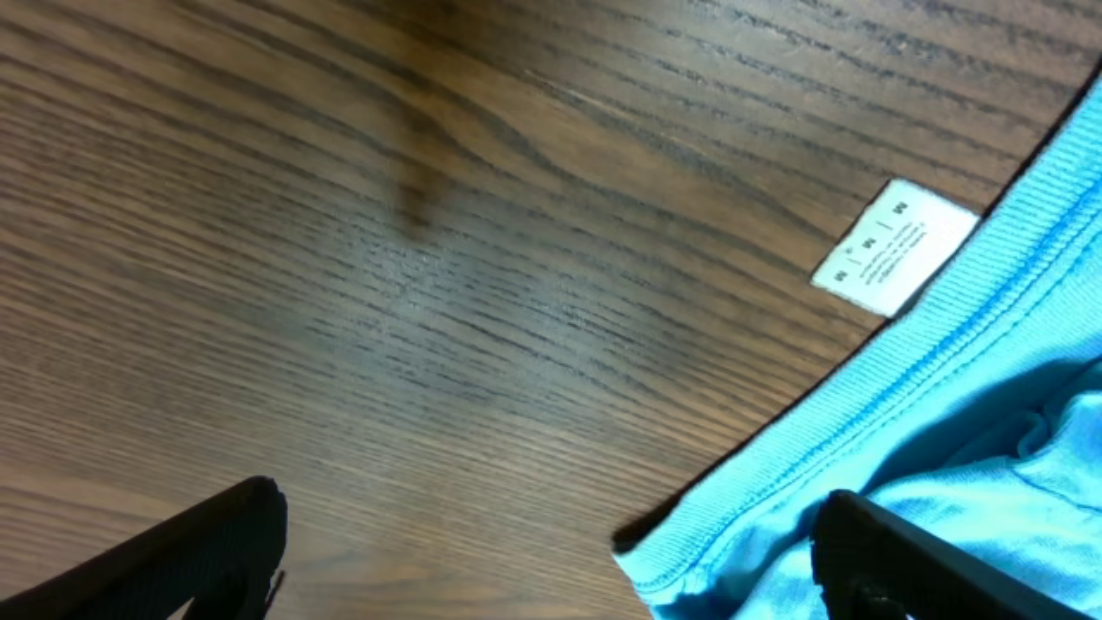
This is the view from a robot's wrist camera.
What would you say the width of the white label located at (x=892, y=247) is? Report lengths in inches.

1.1 in.

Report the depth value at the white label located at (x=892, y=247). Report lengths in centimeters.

11.7 cm.

